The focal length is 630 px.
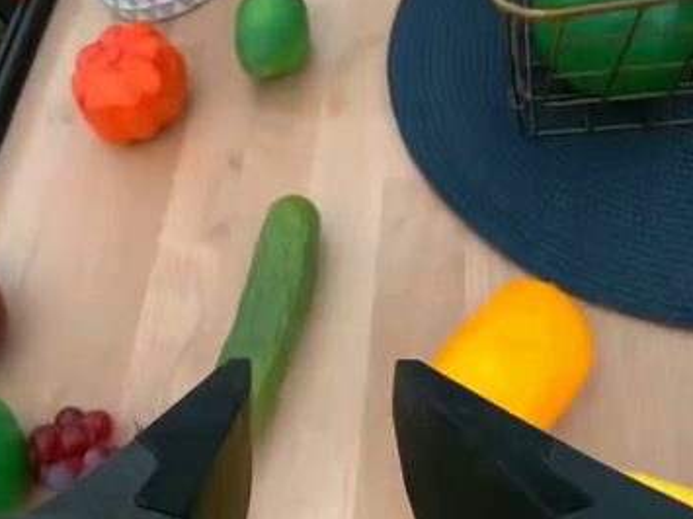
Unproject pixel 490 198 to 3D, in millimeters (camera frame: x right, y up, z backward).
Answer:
(78, 33, -363)

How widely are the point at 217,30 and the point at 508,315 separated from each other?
31.7 centimetres

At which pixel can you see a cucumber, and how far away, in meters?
(274,297), 0.324 meters

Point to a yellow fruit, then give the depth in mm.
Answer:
[518,352], 276 mm

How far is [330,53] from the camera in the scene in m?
0.439

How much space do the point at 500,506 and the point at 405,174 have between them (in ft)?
1.065

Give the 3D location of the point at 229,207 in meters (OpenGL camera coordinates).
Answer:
(-0.075, 0.033, -0.396)

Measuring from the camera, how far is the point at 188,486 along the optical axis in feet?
0.202

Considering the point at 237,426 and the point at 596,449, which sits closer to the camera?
the point at 237,426

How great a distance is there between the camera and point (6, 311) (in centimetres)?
39.0

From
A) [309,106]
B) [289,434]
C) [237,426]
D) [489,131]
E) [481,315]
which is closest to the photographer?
[237,426]

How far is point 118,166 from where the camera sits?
1.407 feet

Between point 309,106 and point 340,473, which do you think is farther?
point 309,106

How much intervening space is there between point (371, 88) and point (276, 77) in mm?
69

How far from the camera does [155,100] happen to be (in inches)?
15.80

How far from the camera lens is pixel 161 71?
400 millimetres

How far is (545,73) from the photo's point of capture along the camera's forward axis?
0.383 m

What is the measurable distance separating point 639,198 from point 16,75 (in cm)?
45.1

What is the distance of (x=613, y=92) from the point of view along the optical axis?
0.339 metres
